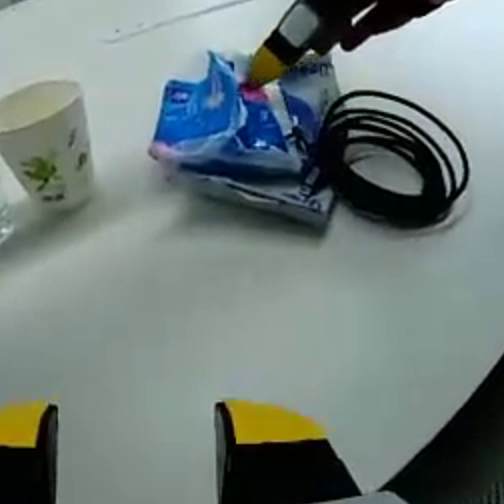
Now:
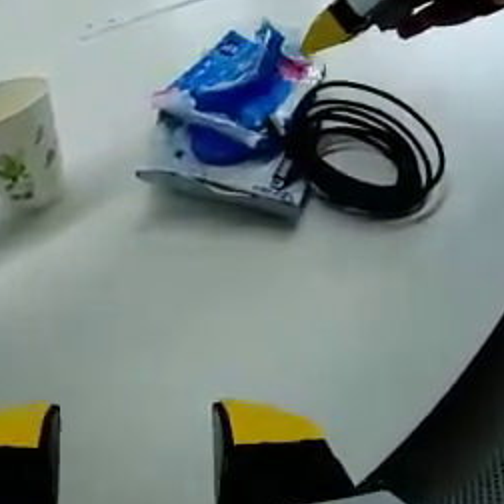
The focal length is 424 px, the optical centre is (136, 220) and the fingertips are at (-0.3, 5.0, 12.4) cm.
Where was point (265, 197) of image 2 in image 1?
[293, 204]
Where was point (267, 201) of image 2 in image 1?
[295, 208]
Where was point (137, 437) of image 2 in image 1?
[153, 437]
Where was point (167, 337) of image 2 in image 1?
[191, 339]
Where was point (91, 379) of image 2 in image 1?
[113, 379]
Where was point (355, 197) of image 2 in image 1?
[380, 205]
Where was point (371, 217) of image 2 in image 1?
[396, 225]
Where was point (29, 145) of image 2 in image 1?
[61, 147]
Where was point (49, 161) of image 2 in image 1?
[80, 163]
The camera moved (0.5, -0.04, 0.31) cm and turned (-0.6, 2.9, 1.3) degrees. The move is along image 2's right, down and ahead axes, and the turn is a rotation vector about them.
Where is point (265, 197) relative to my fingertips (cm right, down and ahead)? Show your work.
In image 1: (293, 204)
Lens distortion: small
With the camera's turn undone = (293, 204) rotated by (0.6, -2.9, -1.3) degrees = (269, 197)
Shift in x = 269 - 265 = 4 px, too small to triangulate
Depth ~ 24.2 cm
Right of the camera ~ 7.6 cm
Down from the camera ~ -1.4 cm
From the fingertips = (right, down, depth) - fingertips = (7.6, -1.4, 24.2) - (-0.3, 5.0, 12.4) = (7.9, -6.4, 11.8) cm
Between the fingers? no
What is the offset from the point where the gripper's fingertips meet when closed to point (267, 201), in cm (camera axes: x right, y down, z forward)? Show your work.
In image 1: (295, 208)
Lens distortion: small
With the camera's turn undone = (295, 208) rotated by (0.6, -2.9, -1.3) degrees = (271, 200)
Shift in x = 271 - 267 = 4 px, too small to triangulate
Depth ~ 24.3 cm
Right of the camera ~ 7.8 cm
Down from the camera ~ -1.1 cm
From the fingertips = (right, down, depth) - fingertips = (7.8, -1.1, 24.3) - (-0.3, 5.0, 12.4) = (8.1, -6.1, 11.9) cm
Between the fingers? no
